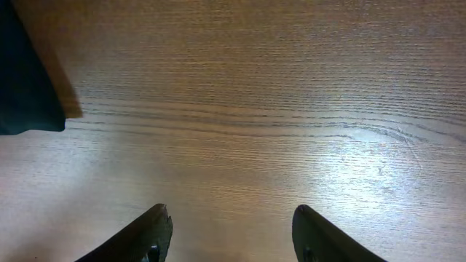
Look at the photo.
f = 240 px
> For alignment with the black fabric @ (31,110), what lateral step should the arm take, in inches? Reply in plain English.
To be in line with the black fabric @ (31,110), the fingertips should slide 8.0 in left.
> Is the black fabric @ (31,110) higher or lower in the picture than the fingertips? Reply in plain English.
In the picture, the black fabric @ (31,110) appears higher than the fingertips.
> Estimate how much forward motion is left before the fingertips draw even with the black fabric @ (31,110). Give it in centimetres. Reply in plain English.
Depth-wise, along the approach, the black fabric @ (31,110) lies in front of the fingers by 15.0 cm.
